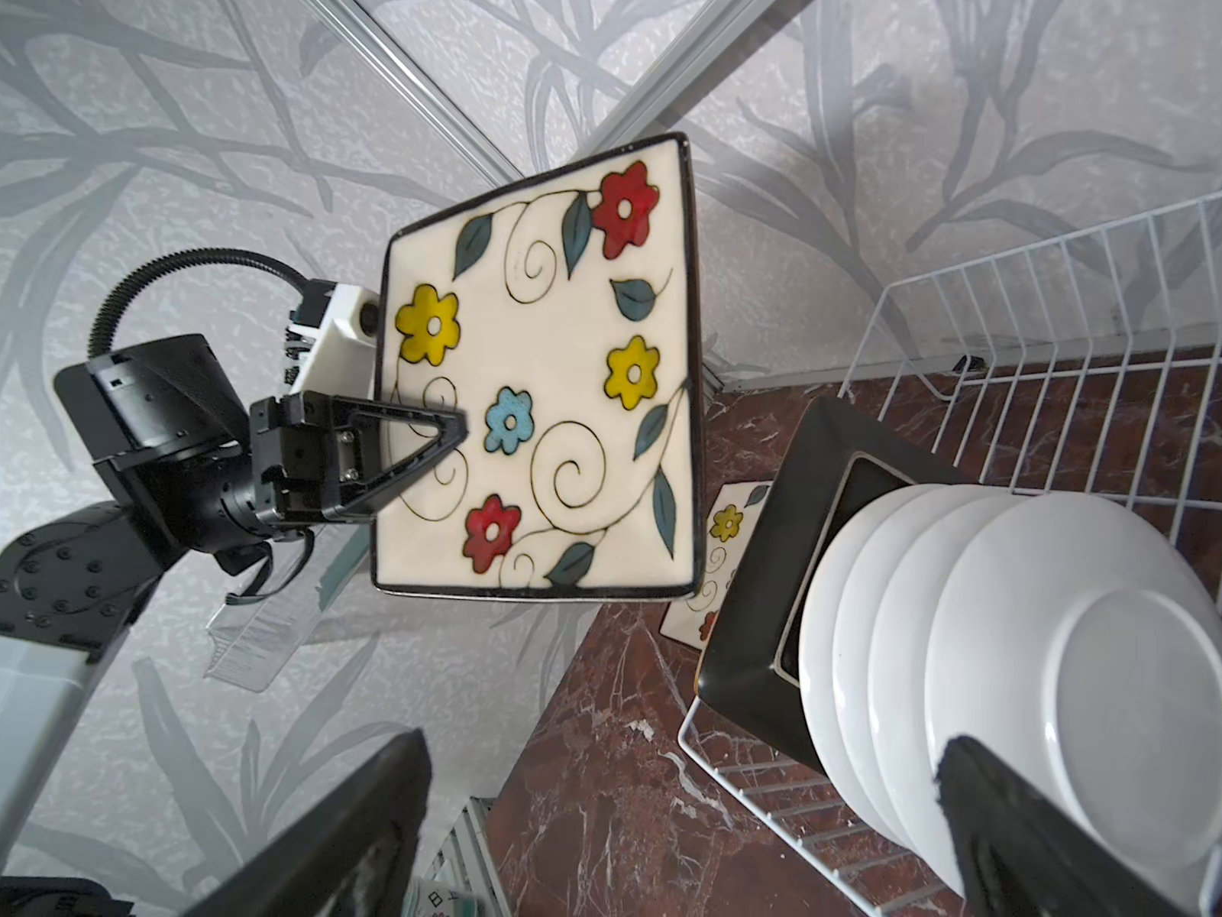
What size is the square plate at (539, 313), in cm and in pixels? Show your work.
True size ≈ 21.3 cm
Edge pixels: (528, 179), (539, 597)
Apparent size = √((539 - 528)² + (597 - 179)²) = 418 px
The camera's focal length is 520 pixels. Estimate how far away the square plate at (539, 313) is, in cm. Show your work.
Depth = focal length · true size / apparent size = 520 · 21.3 / 418 = 26.5 cm
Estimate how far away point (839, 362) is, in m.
0.722
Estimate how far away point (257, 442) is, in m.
0.279
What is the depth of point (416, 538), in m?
0.299
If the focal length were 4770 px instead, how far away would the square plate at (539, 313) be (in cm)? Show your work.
Depth = focal length · true size / apparent size = 4770 · 21.3 / 418 = 243.1 cm
